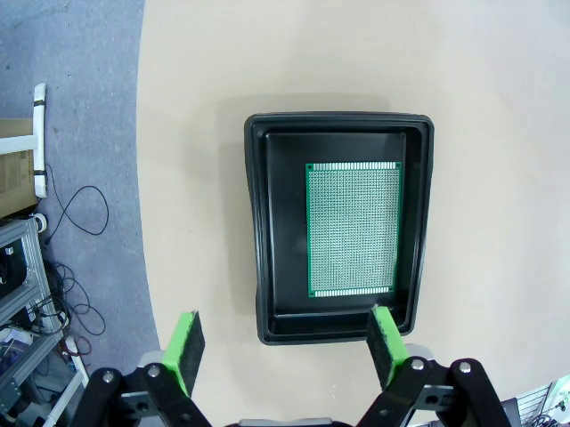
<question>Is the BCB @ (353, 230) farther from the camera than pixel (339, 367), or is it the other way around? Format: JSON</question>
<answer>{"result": "pixel (339, 367)"}</answer>
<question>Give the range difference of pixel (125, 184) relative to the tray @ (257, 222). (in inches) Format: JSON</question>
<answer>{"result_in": 35}</answer>
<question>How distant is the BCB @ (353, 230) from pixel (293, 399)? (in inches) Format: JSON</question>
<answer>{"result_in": 8}</answer>
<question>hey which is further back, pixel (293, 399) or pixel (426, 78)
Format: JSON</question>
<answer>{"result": "pixel (293, 399)"}</answer>
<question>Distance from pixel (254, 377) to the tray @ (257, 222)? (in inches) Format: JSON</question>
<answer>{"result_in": 7}</answer>
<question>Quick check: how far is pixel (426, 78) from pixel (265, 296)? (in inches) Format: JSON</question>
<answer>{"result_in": 9}</answer>
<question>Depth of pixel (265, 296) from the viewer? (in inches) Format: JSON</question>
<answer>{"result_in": 10}</answer>
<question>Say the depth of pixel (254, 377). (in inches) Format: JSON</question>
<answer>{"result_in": 12}</answer>
